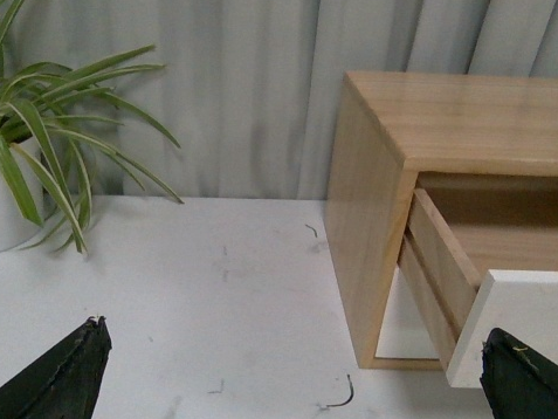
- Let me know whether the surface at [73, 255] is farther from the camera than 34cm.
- yes
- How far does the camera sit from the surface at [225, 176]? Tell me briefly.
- The camera sees the surface at [225, 176] at a depth of 68.4cm.
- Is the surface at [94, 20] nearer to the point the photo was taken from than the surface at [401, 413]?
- no
